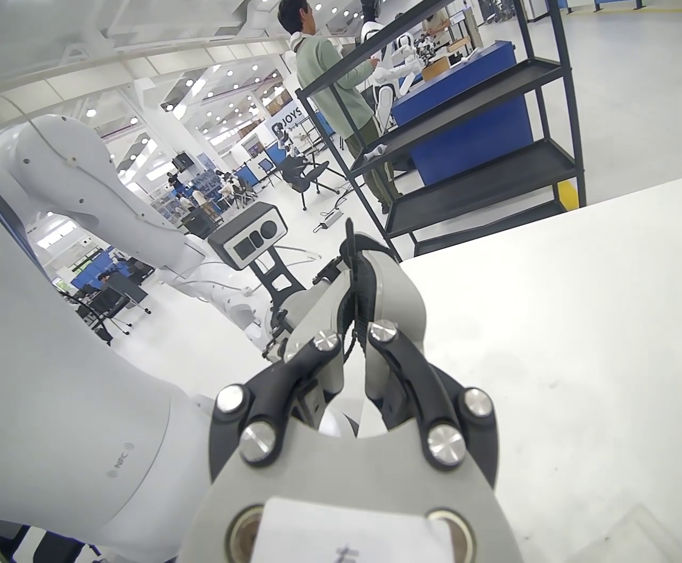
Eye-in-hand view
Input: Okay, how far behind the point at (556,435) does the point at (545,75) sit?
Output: Approx. 49.6 cm.
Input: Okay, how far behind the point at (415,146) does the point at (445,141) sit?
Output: Approx. 40.6 cm.
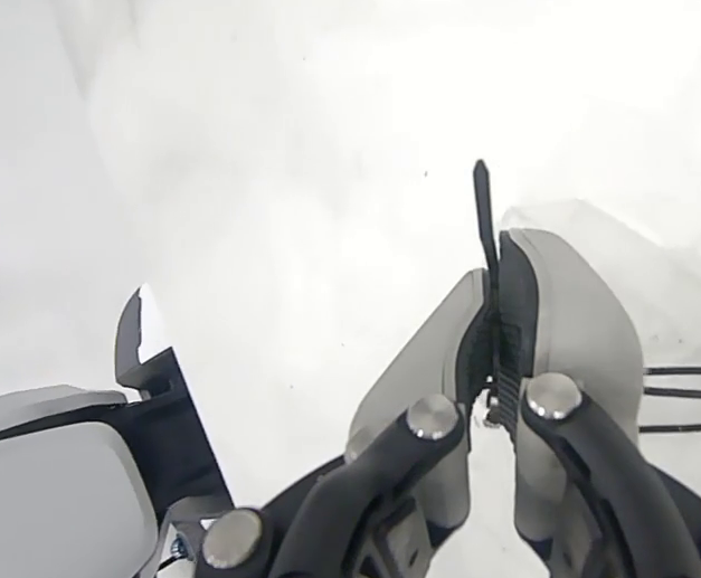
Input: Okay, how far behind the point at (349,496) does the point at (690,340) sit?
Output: Approx. 6.0 cm.
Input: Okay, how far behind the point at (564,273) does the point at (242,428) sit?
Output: Approx. 22.2 cm.
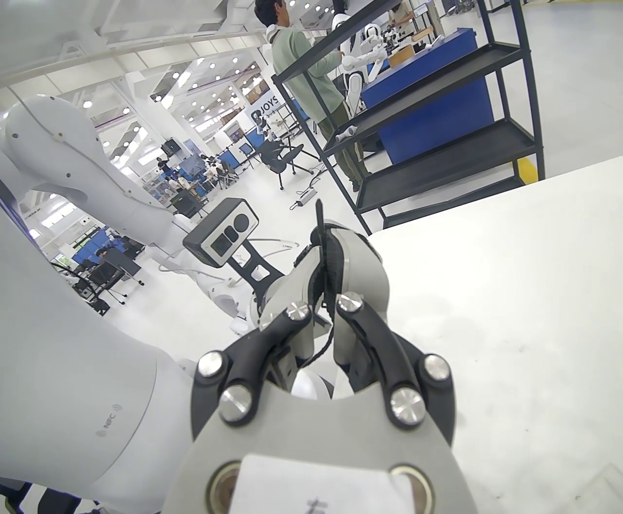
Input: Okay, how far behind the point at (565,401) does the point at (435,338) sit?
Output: Approx. 11.2 cm.
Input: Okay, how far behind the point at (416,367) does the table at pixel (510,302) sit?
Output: Approx. 22.2 cm.
